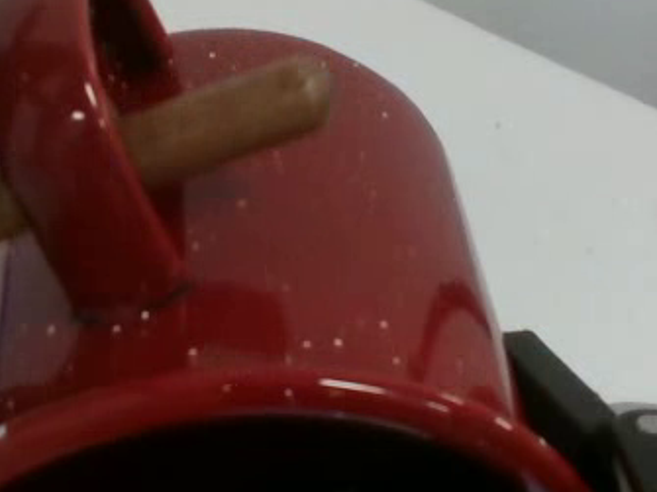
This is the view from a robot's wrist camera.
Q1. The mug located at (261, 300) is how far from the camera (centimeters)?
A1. 13.3 centimeters

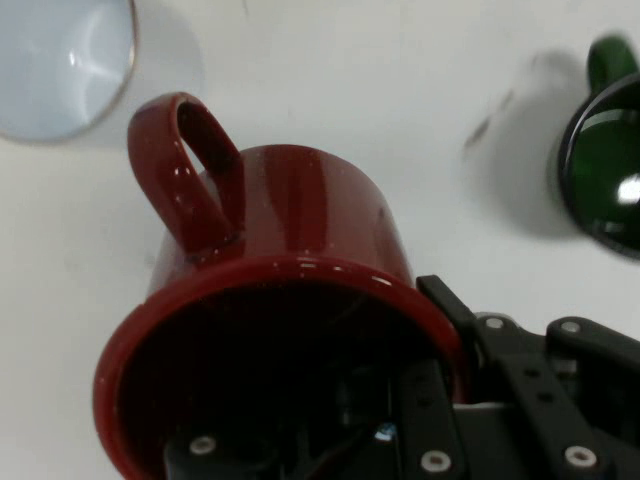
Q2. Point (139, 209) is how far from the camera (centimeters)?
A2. 38.4 centimeters

